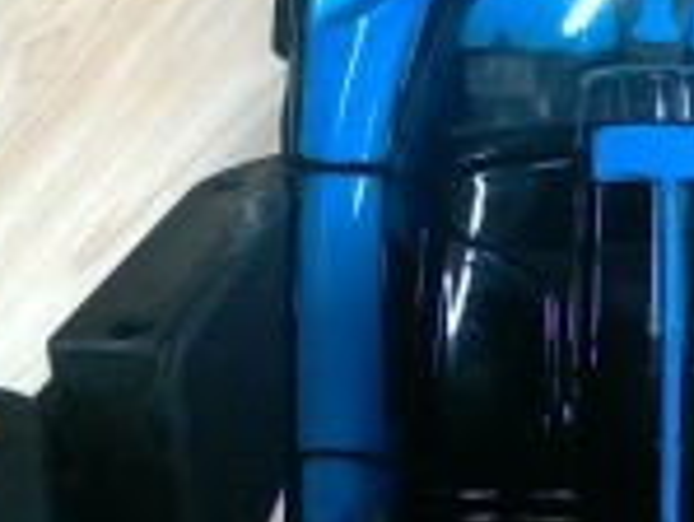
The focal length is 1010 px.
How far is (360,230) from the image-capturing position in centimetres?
8.1

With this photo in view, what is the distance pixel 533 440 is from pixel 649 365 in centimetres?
1.1

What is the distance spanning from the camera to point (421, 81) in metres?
0.078

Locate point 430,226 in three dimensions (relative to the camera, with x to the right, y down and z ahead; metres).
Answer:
(0.007, -0.003, 0.079)

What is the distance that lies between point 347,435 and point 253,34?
0.248 meters

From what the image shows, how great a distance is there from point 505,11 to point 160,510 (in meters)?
0.043

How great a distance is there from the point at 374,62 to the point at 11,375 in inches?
10.24

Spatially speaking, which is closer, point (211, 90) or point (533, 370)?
point (533, 370)

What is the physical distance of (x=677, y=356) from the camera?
0.070 metres

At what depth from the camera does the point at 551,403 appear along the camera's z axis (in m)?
0.075

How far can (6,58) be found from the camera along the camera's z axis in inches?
13.25

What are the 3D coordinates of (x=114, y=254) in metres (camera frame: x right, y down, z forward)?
(-0.066, -0.003, 0.314)

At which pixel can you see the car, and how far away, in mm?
(654, 100), 72 mm

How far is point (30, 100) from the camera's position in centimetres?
33.2

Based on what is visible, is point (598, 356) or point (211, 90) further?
point (211, 90)

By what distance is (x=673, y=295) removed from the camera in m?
0.070

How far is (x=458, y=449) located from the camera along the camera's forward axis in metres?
0.078
